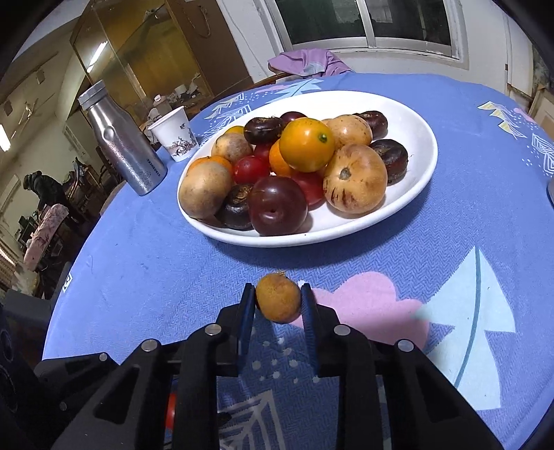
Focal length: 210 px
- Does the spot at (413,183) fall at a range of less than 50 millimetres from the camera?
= No
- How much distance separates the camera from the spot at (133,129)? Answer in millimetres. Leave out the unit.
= 242
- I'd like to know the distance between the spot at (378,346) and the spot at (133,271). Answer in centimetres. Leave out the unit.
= 24.0
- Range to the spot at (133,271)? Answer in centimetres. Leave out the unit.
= 19.8
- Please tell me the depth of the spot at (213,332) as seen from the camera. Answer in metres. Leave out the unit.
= 0.077
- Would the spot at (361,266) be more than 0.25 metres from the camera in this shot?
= No
